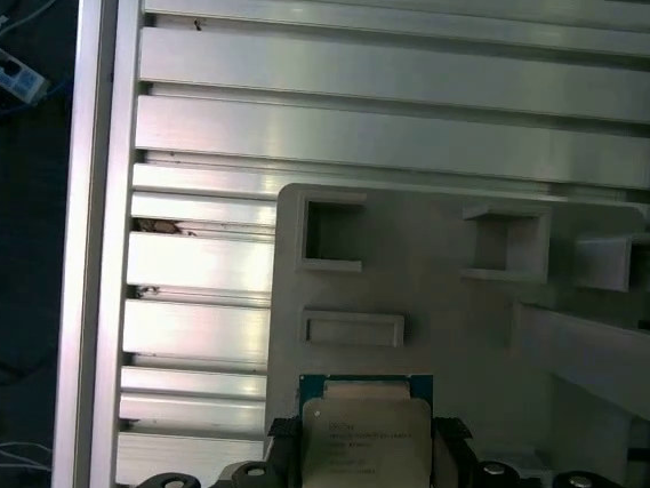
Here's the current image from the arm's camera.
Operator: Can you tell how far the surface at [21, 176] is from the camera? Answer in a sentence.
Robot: The photo places the surface at [21, 176] at a depth of 106.6 centimeters.
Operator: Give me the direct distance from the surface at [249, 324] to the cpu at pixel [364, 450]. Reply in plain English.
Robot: Straight-line distance, the surface at [249, 324] to the cpu at pixel [364, 450]: 13.7 centimeters.
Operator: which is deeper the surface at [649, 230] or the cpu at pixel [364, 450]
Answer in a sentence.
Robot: Given the surface at [649, 230] and the cpu at pixel [364, 450], the farther one from the lens is the surface at [649, 230].
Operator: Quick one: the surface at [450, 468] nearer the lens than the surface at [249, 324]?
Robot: yes
